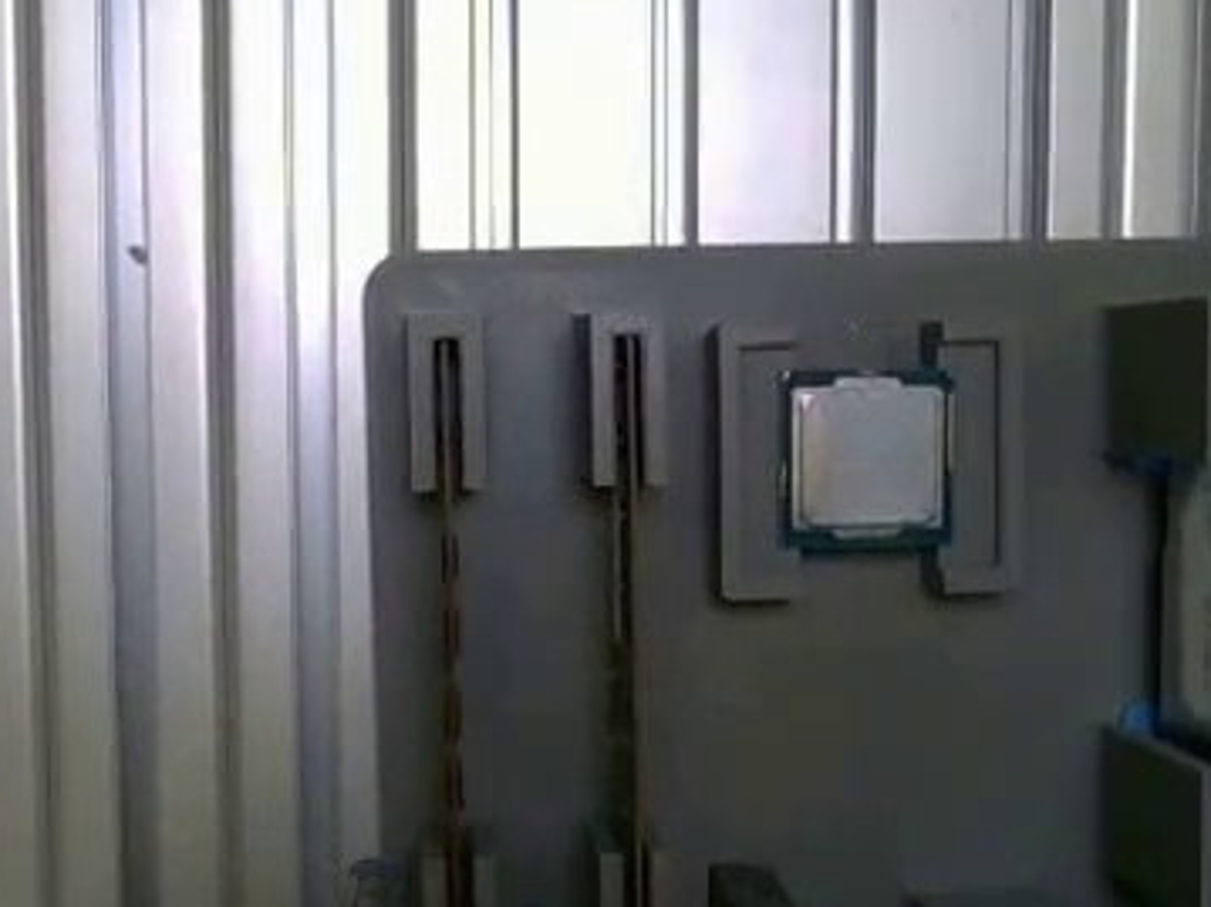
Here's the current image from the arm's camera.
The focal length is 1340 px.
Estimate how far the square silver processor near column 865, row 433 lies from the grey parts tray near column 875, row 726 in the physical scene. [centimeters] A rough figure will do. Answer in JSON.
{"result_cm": 7}
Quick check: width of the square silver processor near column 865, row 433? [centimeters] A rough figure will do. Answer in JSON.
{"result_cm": 3}
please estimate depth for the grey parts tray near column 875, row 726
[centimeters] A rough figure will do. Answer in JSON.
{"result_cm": 29}
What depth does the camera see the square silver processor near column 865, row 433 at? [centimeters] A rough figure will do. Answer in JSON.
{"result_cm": 28}
